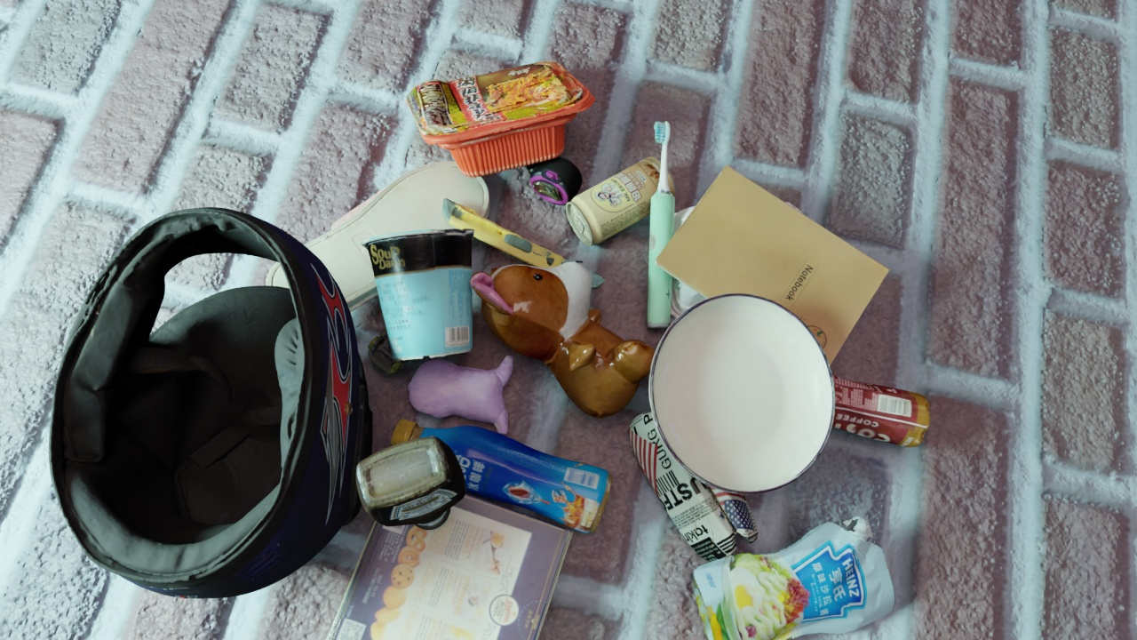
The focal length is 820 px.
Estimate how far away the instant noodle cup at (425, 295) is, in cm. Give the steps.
Edge pixels: (419, 233), (419, 359)
Actual size: about 12.4 cm
Size in the image = 359 - 233 = 126 px
Distance = focal length * actual size / size in the image = 820 * 12.4 / 126 = 80.7 cm
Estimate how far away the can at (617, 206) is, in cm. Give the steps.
Edge pixels: (569, 223), (659, 175)
Actual size: about 11.4 cm
Size in the image = sqrt((659 - 569)^2 + (223 - 175)^2) = 102 px
Distance = focal length * actual size / size in the image = 820 * 11.4 / 102 = 91.6 cm
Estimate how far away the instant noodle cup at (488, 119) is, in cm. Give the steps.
Edge pixels: (418, 130), (595, 99)
Actual size: about 19.8 cm
Size in the image = sqrt((595 - 418)^2 + (130 - 99)^2) = 180 px
Distance = focal length * actual size / size in the image = 820 * 19.8 / 180 = 90.2 cm
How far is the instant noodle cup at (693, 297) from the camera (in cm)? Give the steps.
Edge pixels: (672, 319), (791, 203)
Actual size: about 18.4 cm
Size in the image = sqrt((791 - 672)^2 + (319 - 203)^2) = 166 px
Distance = focal length * actual size / size in the image = 820 * 18.4 / 166 = 90.9 cm
